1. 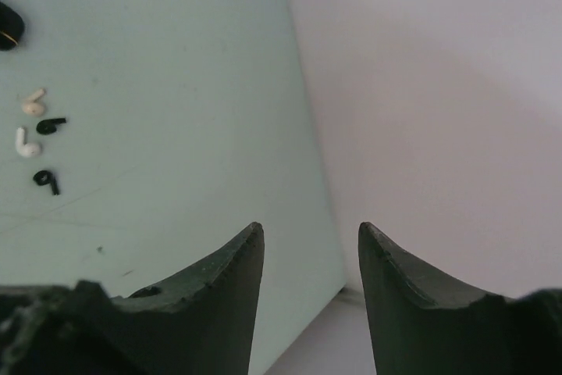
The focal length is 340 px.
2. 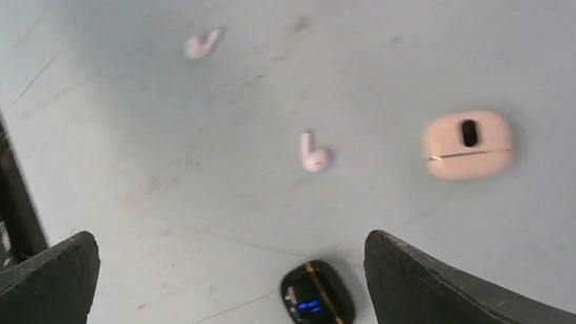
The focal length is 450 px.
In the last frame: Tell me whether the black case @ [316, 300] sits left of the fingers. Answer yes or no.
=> No
